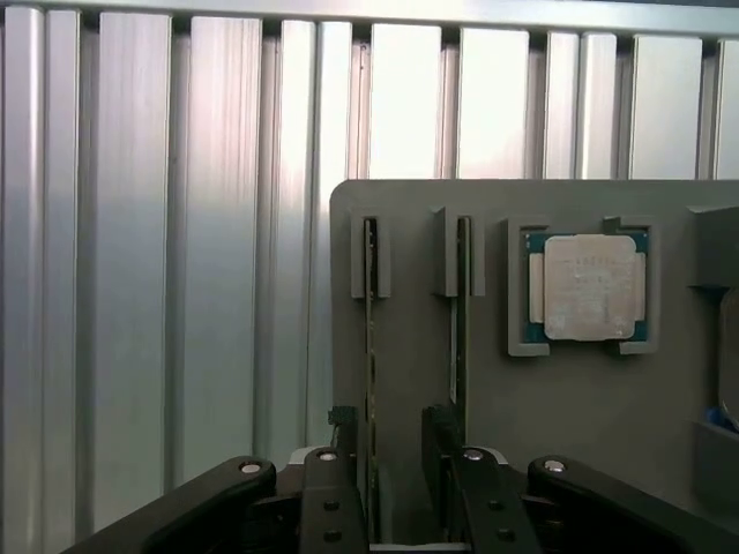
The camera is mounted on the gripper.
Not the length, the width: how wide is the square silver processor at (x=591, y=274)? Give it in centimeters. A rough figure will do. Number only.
4
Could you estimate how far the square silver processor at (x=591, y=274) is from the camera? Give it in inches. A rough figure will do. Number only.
7
